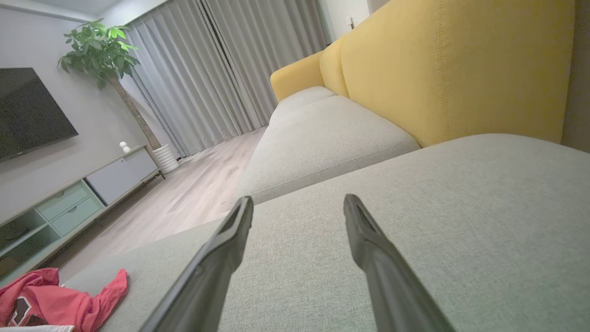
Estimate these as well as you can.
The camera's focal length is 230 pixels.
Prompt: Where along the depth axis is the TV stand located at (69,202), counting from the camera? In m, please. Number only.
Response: 1.788

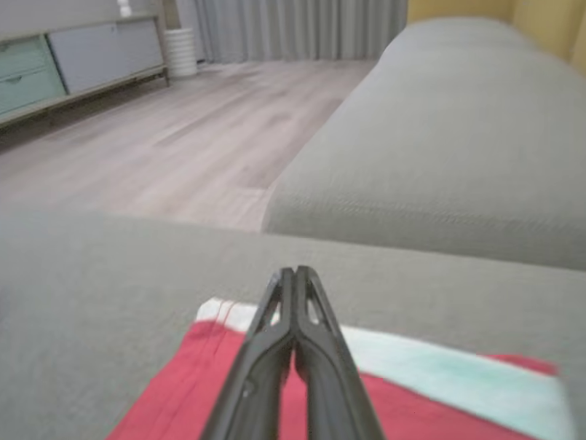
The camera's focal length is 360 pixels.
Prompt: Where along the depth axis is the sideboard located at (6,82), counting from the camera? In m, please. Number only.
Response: 1.748

